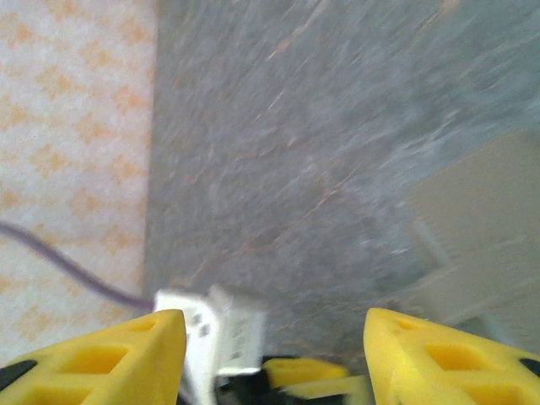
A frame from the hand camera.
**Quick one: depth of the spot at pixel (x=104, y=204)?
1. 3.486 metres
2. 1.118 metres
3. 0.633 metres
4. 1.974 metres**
3

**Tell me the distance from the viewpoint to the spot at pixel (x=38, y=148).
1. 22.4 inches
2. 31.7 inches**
1

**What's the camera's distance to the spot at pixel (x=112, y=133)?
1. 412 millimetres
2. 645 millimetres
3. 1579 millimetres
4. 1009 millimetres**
2

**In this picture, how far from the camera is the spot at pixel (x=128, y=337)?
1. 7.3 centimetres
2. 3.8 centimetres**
1

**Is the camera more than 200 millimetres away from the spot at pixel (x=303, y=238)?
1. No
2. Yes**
2

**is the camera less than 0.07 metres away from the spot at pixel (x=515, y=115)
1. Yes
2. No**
2

